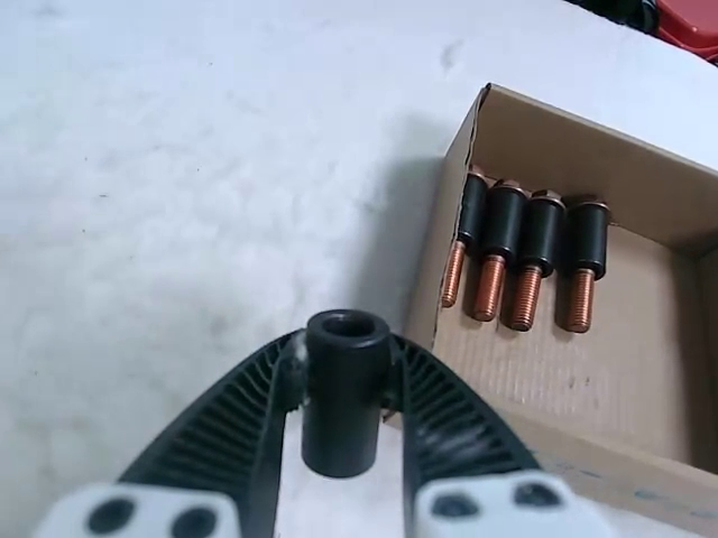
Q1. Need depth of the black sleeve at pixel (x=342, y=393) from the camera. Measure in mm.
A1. 124 millimeters

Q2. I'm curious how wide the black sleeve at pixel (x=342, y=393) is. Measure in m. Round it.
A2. 0.02 meters

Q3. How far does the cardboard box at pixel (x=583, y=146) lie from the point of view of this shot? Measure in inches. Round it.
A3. 9 inches

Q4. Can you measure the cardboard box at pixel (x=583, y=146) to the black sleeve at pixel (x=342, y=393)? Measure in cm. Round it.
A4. 18 centimeters

